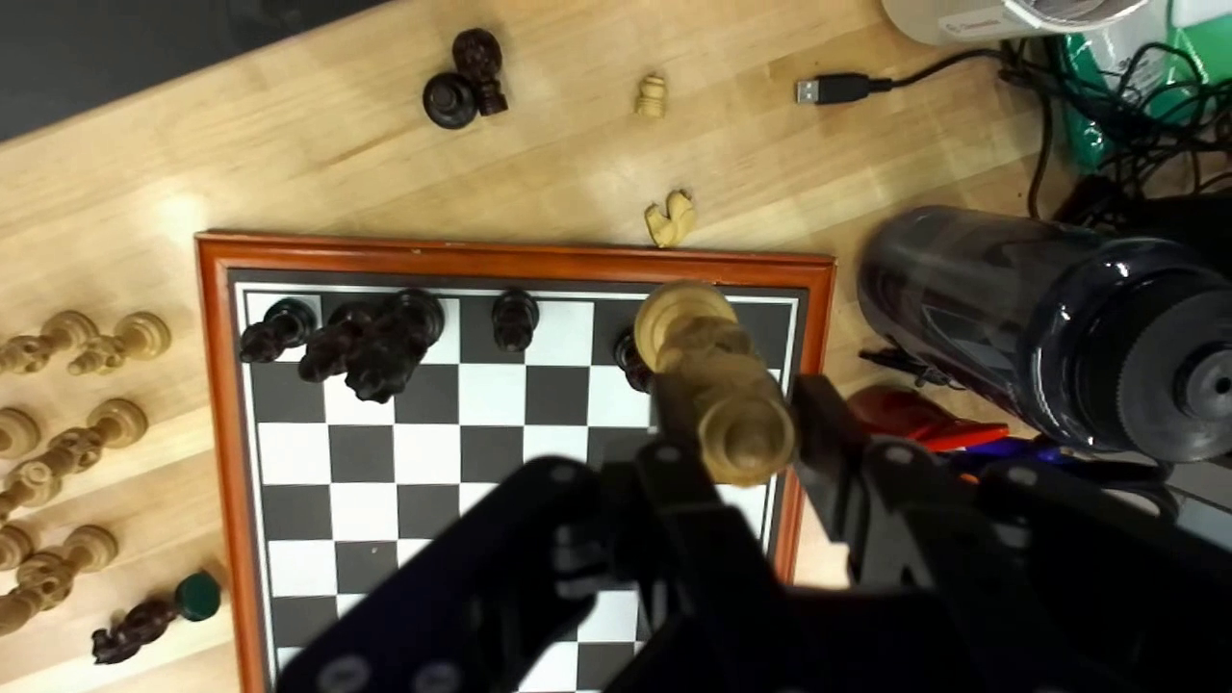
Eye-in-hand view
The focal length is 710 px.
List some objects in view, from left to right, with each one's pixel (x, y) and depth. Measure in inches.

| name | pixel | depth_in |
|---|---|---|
| dark wooden chess piece | [289, 323] | 15.5 |
| chessboard | [328, 492] | 17.1 |
| dark wooden chess piece | [329, 348] | 13.9 |
| dark wooden chess piece | [384, 360] | 12.3 |
| dark wooden chess piece | [449, 100] | 14.9 |
| dark wooden chess piece | [476, 54] | 15.1 |
| dark wooden chess piece | [515, 314] | 15.1 |
| dark wooden chess piece | [626, 354] | 16.3 |
| red plastic object | [883, 409] | 17.5 |
| dark plastic water bottle | [1097, 343] | 10.5 |

